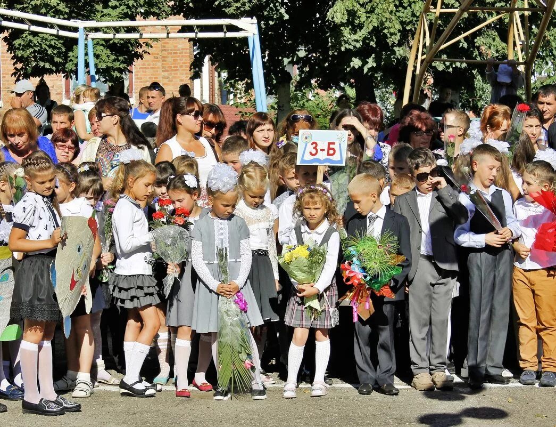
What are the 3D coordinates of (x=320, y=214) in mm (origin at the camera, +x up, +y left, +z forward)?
(-4, -316, 6277)

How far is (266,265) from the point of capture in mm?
6523

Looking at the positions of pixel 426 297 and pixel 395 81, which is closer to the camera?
pixel 426 297

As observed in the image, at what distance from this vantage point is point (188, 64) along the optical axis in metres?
25.2

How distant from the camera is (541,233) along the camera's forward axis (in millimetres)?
6543

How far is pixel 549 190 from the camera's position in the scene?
661 centimetres

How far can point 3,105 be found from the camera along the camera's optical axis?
24047mm

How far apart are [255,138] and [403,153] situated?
1.38 meters

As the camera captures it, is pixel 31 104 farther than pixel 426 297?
Yes

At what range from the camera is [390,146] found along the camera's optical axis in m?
7.91

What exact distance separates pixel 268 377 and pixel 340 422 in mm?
1271

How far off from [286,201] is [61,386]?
226 cm

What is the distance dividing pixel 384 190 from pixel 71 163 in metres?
2.71

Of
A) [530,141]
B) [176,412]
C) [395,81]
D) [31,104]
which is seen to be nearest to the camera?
[176,412]

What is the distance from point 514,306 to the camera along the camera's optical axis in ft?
22.7

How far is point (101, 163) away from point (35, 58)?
933 centimetres

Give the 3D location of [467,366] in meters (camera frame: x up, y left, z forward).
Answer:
(-1.22, -1.51, 6.66)

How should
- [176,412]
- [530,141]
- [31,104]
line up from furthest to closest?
[31,104] > [530,141] > [176,412]

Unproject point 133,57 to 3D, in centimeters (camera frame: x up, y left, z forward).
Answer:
(322, 299, 1730)

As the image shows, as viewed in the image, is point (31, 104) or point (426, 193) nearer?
point (426, 193)

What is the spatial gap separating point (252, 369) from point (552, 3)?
5.07 m

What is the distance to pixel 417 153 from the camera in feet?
21.6

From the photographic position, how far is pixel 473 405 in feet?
19.6
